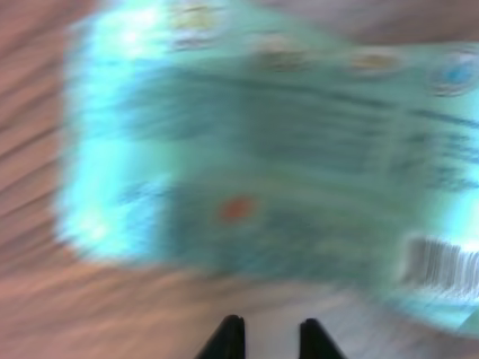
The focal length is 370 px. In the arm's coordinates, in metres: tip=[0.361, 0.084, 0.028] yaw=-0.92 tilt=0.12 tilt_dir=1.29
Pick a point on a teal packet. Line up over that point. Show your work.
Teal packet: at (287, 152)
Going straight down, the gripper lands at: (283, 271)
Offset right in the image: about 0.001 m
Offset up in the image: about 0.041 m
Image right, in the arm's axes = (cos(yaw), sin(yaw)) = (cos(-0.92), sin(-0.92)) = (0.606, -0.796)
Image up, in the arm's axes = (-sin(yaw), cos(yaw)) = (0.796, 0.606)
Move = offset right * image right + offset up * image up = 0.001 * (0.606, -0.796) + 0.041 * (0.796, 0.606) = (0.033, 0.024) m
Goal = tip + move = (0.361, 0.084) + (0.033, 0.024) = (0.394, 0.108) m
Length of the move = sqrt(0.033^2 + 0.024^2) = 0.041 m
Lined up before moving (within 0.02 m)? 0.041 >= 0.02, so no
